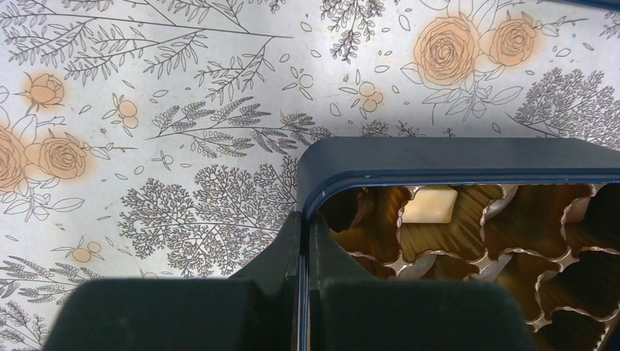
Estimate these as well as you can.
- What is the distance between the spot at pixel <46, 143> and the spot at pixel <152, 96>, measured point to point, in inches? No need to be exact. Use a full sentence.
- The 3D distance between the spot at pixel <46, 143> and the spot at pixel <152, 96> comes to 3 inches.
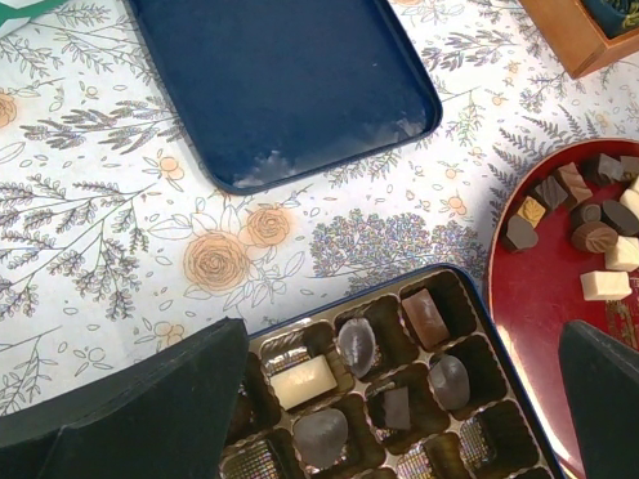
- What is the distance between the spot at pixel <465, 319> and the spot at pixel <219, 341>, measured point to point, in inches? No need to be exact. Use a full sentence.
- The 3D distance between the spot at pixel <465, 319> and the spot at pixel <219, 341> comes to 9 inches.
